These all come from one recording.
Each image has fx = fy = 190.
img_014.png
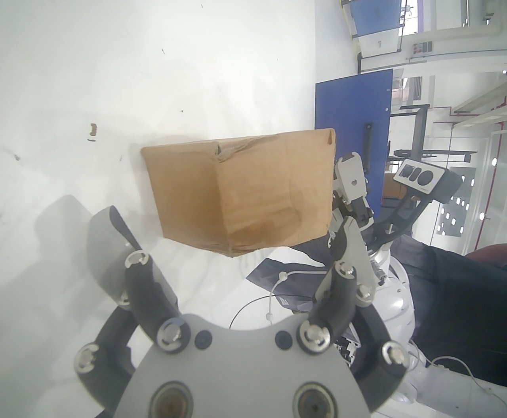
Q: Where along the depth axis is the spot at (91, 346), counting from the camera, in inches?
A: 2.5 inches
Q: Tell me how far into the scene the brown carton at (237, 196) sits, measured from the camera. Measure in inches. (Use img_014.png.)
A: 4.5 inches
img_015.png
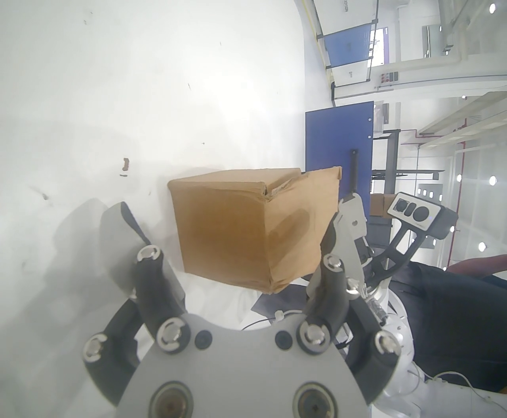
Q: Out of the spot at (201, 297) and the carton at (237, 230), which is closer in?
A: The carton at (237, 230)
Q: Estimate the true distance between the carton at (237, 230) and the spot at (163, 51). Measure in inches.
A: 5.8 inches
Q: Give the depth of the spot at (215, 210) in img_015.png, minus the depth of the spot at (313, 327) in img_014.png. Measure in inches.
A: 2.2 inches
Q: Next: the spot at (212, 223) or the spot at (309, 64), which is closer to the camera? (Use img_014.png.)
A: The spot at (212, 223)
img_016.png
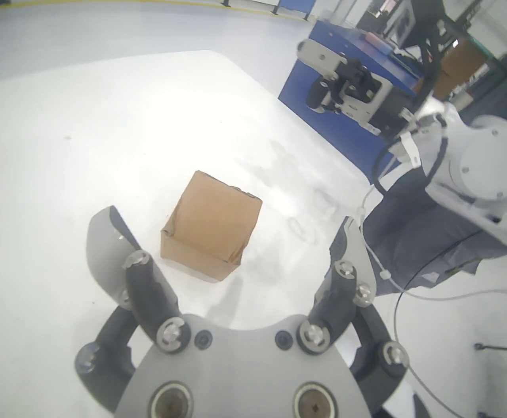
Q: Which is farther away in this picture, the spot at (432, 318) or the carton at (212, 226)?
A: The spot at (432, 318)
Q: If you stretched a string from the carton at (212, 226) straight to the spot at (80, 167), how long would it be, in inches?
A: 8.7 inches
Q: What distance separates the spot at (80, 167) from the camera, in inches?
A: 9.8 inches
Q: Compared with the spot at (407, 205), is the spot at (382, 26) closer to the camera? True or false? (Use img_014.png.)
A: False
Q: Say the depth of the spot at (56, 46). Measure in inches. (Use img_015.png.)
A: 3.2 inches
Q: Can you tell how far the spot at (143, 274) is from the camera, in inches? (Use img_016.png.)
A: 2.8 inches
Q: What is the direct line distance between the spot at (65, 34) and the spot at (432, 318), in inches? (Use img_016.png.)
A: 140.8 inches
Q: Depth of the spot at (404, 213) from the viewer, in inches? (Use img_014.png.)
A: 9.9 inches
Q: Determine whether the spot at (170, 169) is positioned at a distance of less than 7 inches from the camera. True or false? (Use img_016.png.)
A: False
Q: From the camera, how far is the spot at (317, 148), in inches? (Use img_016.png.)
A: 18.4 inches
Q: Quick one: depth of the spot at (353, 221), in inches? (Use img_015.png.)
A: 6.6 inches
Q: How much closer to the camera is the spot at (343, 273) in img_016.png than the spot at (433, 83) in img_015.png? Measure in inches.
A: 153.1 inches
